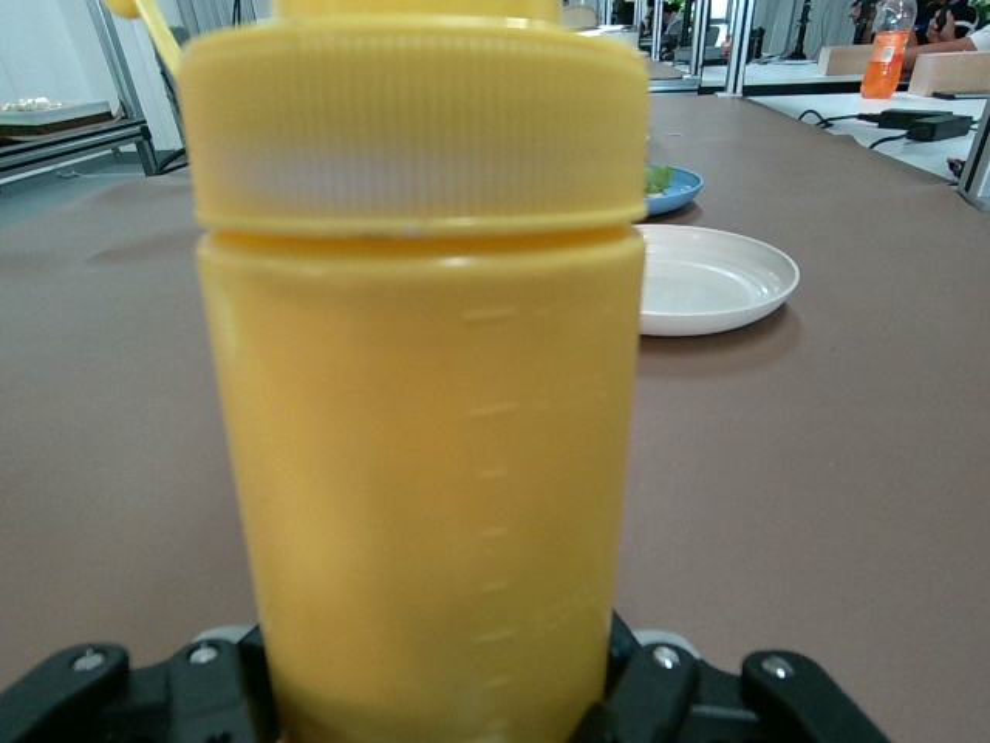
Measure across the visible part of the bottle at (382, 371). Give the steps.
Actual size: about 5.6 cm
Opposite edges: (217, 371), (633, 371)
Size in the image = 633 - 217 = 416 px
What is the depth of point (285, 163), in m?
0.063
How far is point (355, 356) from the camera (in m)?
0.067
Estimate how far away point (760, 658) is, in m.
0.107
